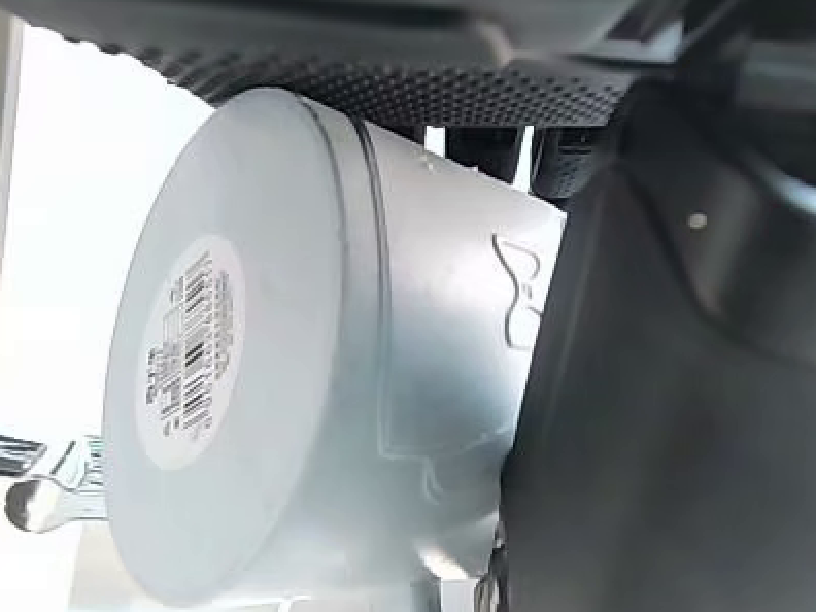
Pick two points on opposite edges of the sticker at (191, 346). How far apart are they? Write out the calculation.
Real size: about 3.0 cm
Edge pixels: (181, 466), (201, 238)
Size in the image = sqrt((201 - 181)^2 + (466 - 238)^2) = 229 px
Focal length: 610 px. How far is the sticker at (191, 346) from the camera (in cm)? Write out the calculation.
Depth = focal length * real size / size in the image = 610 * 3.0 / 229 = 8.0 cm
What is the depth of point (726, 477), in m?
0.054
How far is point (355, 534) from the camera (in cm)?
7.0
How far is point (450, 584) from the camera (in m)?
0.082
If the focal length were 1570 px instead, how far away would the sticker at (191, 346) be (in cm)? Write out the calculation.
Depth = focal length * real size / size in the image = 1570 * 3.0 / 229 = 20.6 cm
